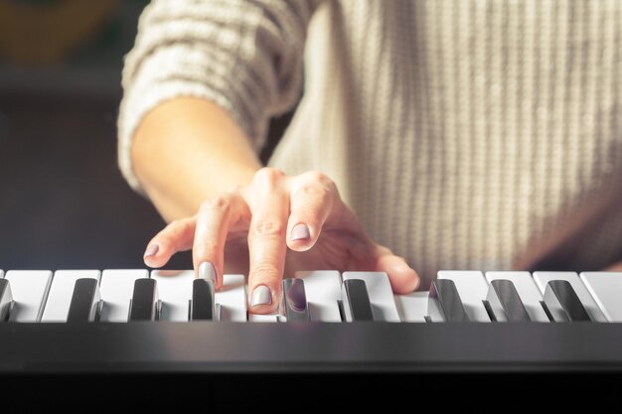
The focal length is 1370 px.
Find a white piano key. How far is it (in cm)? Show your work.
Location: (575, 286)
Edges: (534, 272), (605, 319)
Span in the image = √((605 - 534)² + (319 - 272)²) = 85 px
Actual span ≈ 4.2 cm
Depth = focal length · actual span / span in the image = 1370 · 4.2 / 85 = 67.7 cm
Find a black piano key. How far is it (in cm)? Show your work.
Location: (564, 302)
Edges: (547, 283), (587, 321)
Span in the image = √((587 - 547)² + (321 - 283)²) = 55 px
Actual span ≈ 2.6 cm
Depth = focal length · actual span / span in the image = 1370 · 2.6 / 55 = 64.8 cm
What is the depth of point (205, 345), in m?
0.561
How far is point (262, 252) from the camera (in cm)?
71.9
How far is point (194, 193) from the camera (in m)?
0.954
